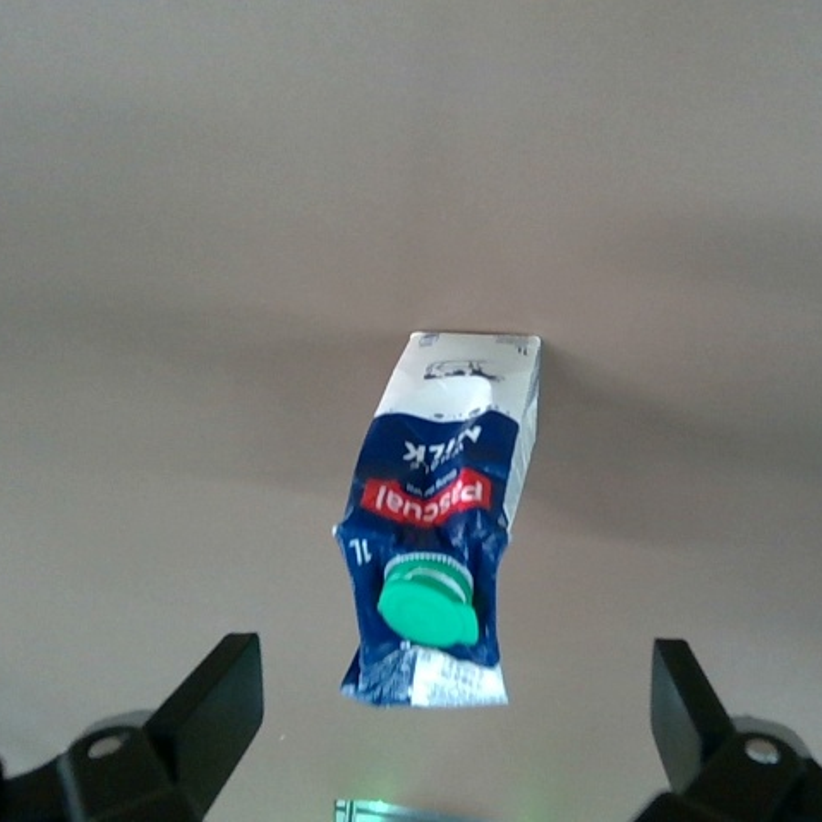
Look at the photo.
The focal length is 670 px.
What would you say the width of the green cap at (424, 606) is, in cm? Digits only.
3.0
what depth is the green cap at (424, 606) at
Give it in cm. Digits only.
21.7
